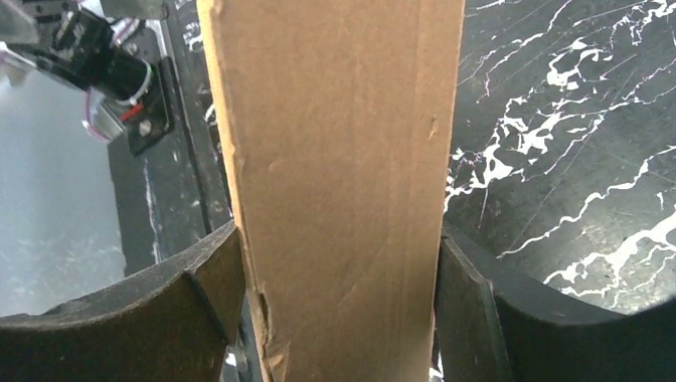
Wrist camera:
Q1. How far off is the spot at pixel <621, 92> from whoever took this picture?
a. 291 mm
b. 147 mm
A1. a

Q2. For my depth test, please say which of the spot at pixel <366, 142> and the spot at pixel <560, 84> is the farther object.
a. the spot at pixel <366, 142>
b. the spot at pixel <560, 84>
A2. b

Q3. How far does the camera sit from the spot at pixel <423, 318>?
a. 352 mm
b. 215 mm
c. 132 mm
d. 576 mm
A3. c

Q4. How far away does the spot at pixel <492, 26> sit from the point where this was shot?
a. 356 mm
b. 170 mm
A4. a

Q5. I need the actual distance from the spot at pixel <621, 92> to the spot at pixel <366, 142>, not the on-screen one.
a. 153 mm
b. 85 mm
c. 276 mm
d. 47 mm
A5. c

Q6. Which is at less depth: the spot at pixel <603, 287> or the spot at pixel <530, 143>?
a. the spot at pixel <603, 287>
b. the spot at pixel <530, 143>
A6. a

Q7. Let me check the distance from the spot at pixel <530, 143> to the spot at pixel <603, 287>.
a. 110 mm
b. 170 mm
A7. a

